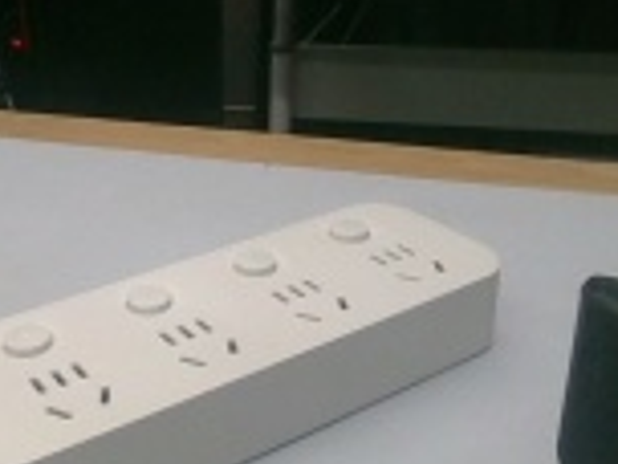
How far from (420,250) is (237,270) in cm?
6.5

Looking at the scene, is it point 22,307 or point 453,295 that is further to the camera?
point 22,307

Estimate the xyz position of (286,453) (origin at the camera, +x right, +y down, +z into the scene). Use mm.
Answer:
(-7, 66, 264)

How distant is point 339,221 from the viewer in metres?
0.34

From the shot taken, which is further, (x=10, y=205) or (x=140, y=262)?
(x=10, y=205)

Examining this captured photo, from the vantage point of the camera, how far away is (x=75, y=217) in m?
0.41

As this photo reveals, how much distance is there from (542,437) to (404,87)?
168.5 centimetres

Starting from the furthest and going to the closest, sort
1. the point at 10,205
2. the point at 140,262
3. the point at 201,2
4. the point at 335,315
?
the point at 201,2, the point at 10,205, the point at 140,262, the point at 335,315

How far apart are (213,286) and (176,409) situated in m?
0.06

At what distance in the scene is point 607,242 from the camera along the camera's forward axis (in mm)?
412

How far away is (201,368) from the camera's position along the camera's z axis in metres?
0.25

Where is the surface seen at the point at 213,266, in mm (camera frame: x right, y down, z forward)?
(-34, 12, 305)

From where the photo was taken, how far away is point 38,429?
0.712 feet

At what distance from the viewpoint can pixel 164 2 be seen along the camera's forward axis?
7.259 ft

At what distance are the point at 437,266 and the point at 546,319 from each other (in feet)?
0.20

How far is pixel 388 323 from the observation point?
28.1 cm

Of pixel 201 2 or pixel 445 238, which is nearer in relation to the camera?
pixel 445 238

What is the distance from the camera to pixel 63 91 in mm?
2344

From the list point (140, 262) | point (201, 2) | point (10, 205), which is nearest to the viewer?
point (140, 262)

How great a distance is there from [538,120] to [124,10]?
1034 millimetres

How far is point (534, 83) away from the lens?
6.183 ft

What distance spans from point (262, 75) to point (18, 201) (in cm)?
184.5

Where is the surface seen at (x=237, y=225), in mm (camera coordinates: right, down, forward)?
(-34, -3, 406)
